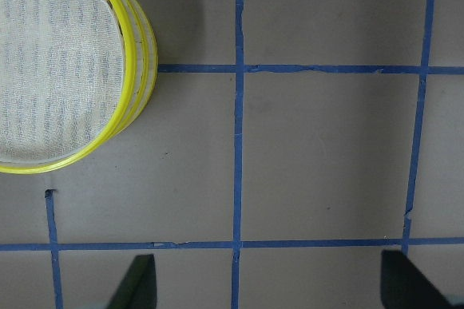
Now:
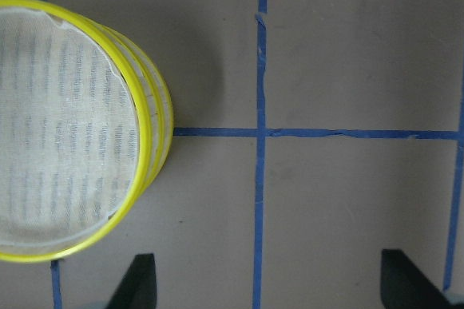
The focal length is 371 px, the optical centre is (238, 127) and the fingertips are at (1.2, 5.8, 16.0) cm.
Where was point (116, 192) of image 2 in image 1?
[105, 114]
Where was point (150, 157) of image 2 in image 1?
[135, 80]
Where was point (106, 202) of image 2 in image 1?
[96, 123]
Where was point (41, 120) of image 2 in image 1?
[33, 47]
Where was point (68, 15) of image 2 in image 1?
out of view
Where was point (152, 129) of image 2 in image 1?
[137, 54]
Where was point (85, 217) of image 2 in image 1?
[77, 137]
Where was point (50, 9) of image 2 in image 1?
out of view
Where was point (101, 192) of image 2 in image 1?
[91, 114]
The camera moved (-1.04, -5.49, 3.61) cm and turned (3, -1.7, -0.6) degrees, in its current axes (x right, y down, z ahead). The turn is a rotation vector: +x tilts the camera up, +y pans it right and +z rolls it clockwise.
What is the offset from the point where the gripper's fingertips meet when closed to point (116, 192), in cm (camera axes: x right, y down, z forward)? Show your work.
Match in image 1: (105, 114)
Lens distortion: small
Corrected for the turn = (105, 114) rotated by (-3, 1.7, 0.6) degrees = (117, 132)
Disparity in y = 132 - 192 = -60 px
Pixels from centre = 132 - 127 = 5 px
Depth = (focal length × move down - pixels from centre × move ahead) / disparity = (371 × (-5.49) - 5 × 3.61) / (-60) = (-2036.79 - 18.05) / (-60) = -2054.84 / (-60) = 34.2 cm
Right of the camera = (x - centre x) × depth / focal length = (116 - 238) × 34.2 / 371 = -11.2 cm
Down from the camera = (y - centre y) × depth / focal length = (192 - 127) × 34.2 / 371 = 6.0 cm
From the fingertips = (right, down, depth) - fingertips = (-11.2, 6.0, 34.2) - (1.2, 5.8, 16.0) = (-12.4, 0.2, 18.2) cm
Between the fingers? no
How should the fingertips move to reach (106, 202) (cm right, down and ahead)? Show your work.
Match in image 1: (96, 123)
Lens distortion: small
Corrected for the turn = (96, 123) rotated by (-3, 1.7, 0.6) degrees = (108, 141)
Disparity in y = 141 - 202 = -61 px
Pixels from centre = 141 - 127 = 14 px
Depth = (focal length × move down - pixels from centre × move ahead) / disparity = (371 × (-5.49) - 14 × 3.61) / (-61) = (-2036.79 - 50.54) / (-61) = -2087.33 / (-61) = 34.2 cm
Right of the camera = (x - centre x) × depth / focal length = (106 - 238) × 34.2 / 371 = -12.2 cm
Down from the camera = (y - centre y) × depth / focal length = (202 - 127) × 34.2 / 371 = 6.9 cm
From the fingertips = (right, down, depth) - fingertips = (-12.2, 6.9, 34.2) - (1.2, 5.8, 16.0) = (-13.4, 1.1, 18.2) cm
Between the fingers? no
